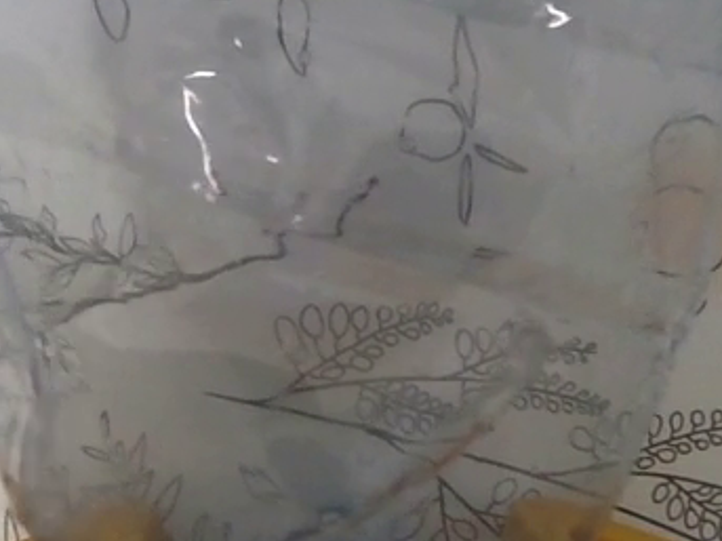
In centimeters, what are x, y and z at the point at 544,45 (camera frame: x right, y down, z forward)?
(1.9, -2.3, 8.6)

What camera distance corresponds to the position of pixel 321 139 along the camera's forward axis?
8.8 centimetres

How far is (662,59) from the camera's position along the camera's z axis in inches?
3.41

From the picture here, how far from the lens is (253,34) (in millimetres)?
86

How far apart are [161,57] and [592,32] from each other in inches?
1.78

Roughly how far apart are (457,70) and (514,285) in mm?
24

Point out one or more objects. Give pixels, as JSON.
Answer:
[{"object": "clear bottle", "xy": [287, 205]}]

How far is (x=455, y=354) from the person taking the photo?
92 mm

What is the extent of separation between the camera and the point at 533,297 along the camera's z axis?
0.091m

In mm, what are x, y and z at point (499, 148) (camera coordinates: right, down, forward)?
(15, -13, 88)

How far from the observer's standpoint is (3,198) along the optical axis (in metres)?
0.089

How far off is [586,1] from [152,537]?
71mm

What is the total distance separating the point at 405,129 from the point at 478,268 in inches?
0.67

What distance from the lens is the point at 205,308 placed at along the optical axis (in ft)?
0.298

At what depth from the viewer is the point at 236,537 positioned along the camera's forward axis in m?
0.094
